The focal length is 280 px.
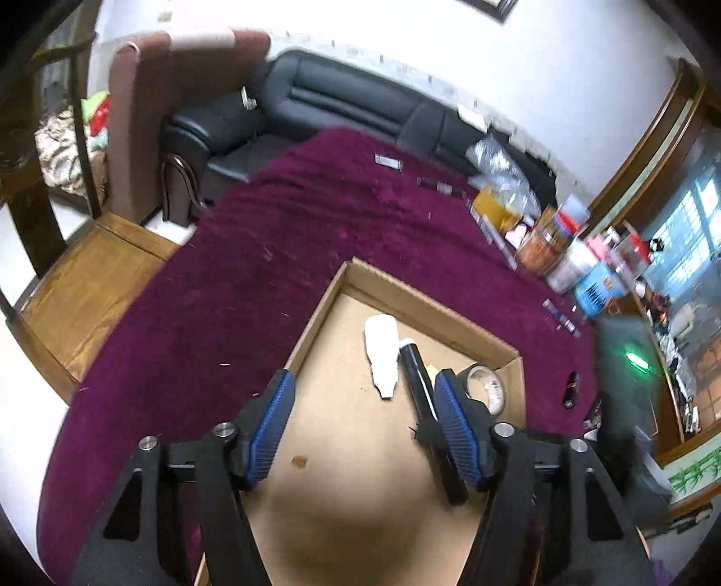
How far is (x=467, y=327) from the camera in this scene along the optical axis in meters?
0.245

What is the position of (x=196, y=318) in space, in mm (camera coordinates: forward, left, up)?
(181, 124, -10)

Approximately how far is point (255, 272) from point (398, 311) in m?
0.134

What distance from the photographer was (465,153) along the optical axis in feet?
3.843

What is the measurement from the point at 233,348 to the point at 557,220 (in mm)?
534

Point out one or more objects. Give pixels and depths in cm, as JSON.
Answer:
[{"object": "maroon tablecloth", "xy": [270, 252], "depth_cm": 24.7}, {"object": "black sofa", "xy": [361, 103], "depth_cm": 108.6}, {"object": "white bottle", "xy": [382, 356], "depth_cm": 21.8}, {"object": "box", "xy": [432, 306], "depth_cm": 24.1}]

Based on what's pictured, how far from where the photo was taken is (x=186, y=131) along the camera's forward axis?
76.0 cm

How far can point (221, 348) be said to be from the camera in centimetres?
17.8

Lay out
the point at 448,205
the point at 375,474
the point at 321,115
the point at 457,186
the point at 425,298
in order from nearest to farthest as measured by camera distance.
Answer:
the point at 375,474 → the point at 425,298 → the point at 448,205 → the point at 457,186 → the point at 321,115

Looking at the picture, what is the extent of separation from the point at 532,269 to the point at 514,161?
1.146 meters

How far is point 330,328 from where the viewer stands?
0.228 metres

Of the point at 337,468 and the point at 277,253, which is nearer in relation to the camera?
the point at 337,468

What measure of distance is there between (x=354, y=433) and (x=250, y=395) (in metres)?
0.078

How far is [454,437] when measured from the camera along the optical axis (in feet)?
0.283

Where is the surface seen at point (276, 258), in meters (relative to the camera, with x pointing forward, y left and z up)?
(0.246, 0.079, 0.042)

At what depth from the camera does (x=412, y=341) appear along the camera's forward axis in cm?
24.6

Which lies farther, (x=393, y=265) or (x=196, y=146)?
(x=196, y=146)

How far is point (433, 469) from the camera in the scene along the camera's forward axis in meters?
0.185
